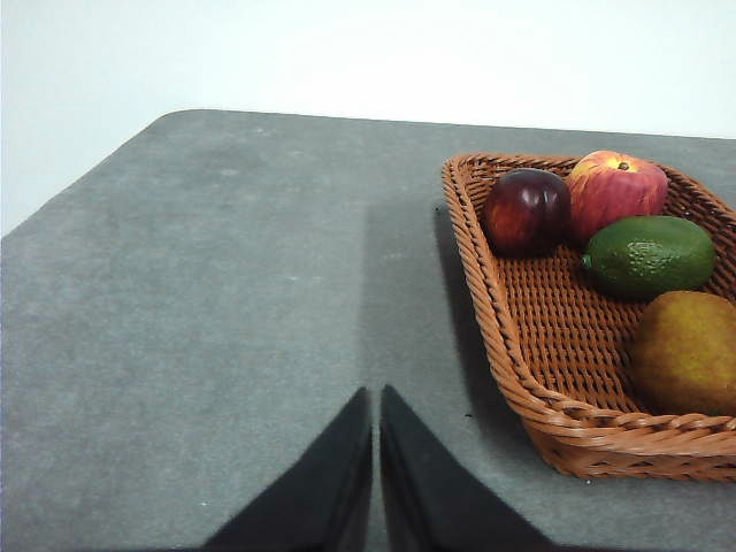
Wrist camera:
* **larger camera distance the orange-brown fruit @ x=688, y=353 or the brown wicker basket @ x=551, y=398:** orange-brown fruit
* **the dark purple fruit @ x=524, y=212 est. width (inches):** 2.4
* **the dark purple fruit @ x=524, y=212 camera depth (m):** 0.360
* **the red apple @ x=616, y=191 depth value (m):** 0.362
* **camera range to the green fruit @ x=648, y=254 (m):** 0.323
